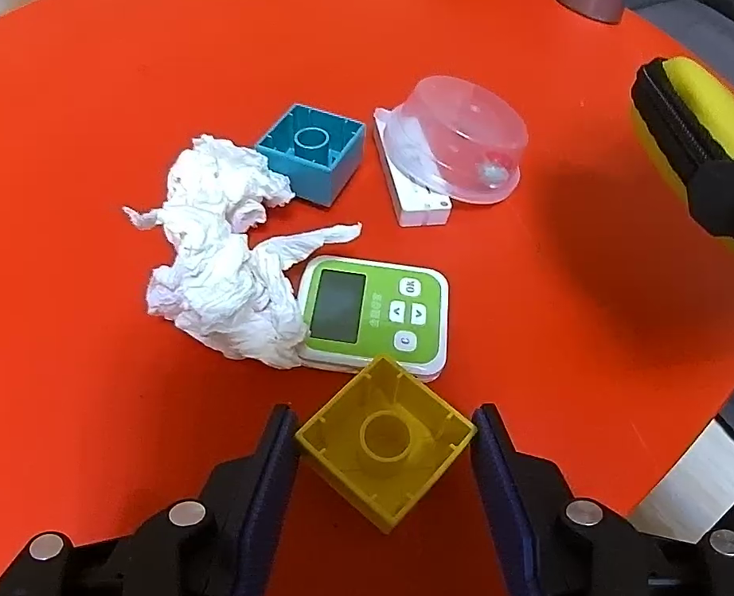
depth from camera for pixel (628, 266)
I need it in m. 0.181 meters.
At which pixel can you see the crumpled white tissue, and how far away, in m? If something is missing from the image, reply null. (220, 255), 0.126 meters
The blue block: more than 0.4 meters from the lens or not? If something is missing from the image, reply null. No.
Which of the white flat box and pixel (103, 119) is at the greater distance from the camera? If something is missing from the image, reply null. Pixel (103, 119).
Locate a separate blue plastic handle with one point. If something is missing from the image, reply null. null
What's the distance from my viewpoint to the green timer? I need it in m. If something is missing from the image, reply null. 0.150 meters.
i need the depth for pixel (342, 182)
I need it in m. 0.181 meters.
